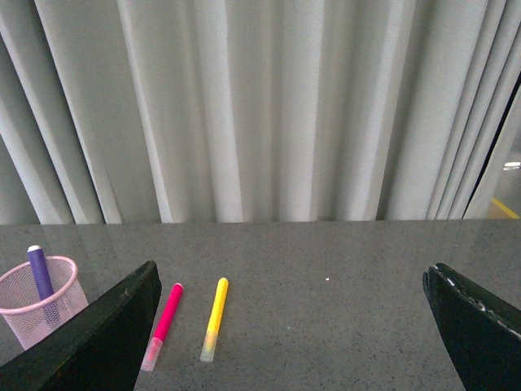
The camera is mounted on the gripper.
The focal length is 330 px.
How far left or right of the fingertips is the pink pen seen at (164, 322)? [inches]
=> 5.3 inches left
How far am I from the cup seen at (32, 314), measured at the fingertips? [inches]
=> 14.5 inches
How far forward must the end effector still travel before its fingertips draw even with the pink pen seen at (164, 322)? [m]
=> 0.210 metres
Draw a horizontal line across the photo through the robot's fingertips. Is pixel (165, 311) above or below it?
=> Below
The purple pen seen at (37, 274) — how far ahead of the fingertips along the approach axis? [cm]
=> 21.5 centimetres
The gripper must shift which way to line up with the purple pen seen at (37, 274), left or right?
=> Left
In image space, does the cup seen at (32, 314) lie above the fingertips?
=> No
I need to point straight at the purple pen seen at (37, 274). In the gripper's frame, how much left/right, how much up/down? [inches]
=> 11.0 inches left, then 8.0 inches down
